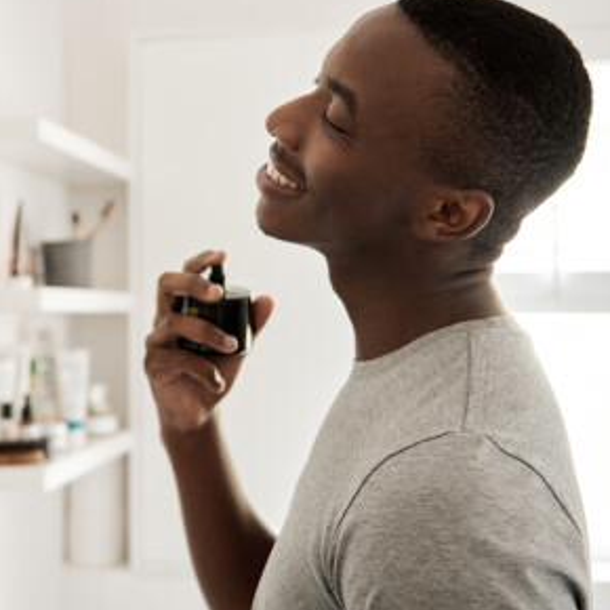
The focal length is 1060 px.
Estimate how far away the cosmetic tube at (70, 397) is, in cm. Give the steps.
Edge pixels: (72, 348), (72, 446)
Actual size: about 17.7 cm
Size in the image = 446 - 348 = 98 px
Distance from the camera = focal length * actual size / size in the image = 1060 * 17.7 / 98 = 191.4 cm
